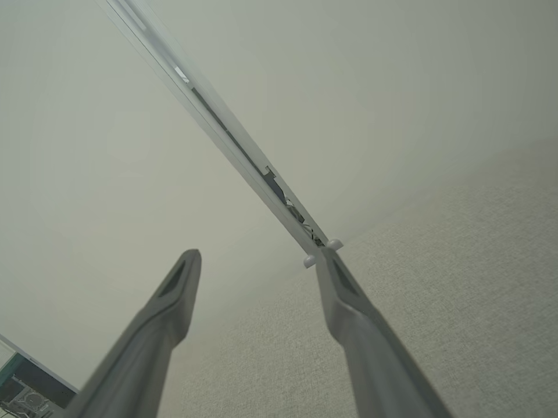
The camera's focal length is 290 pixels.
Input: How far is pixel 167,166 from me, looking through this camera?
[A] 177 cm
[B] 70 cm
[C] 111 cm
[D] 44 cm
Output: B
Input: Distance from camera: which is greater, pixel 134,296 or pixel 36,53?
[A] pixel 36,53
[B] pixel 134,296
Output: B
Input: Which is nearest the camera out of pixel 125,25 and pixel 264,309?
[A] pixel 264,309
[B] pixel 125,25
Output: A
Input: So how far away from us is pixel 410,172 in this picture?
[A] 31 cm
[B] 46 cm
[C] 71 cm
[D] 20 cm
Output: C
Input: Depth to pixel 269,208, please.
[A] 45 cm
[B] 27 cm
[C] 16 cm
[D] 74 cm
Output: D
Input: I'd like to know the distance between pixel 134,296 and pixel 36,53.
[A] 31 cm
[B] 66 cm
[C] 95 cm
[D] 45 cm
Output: B
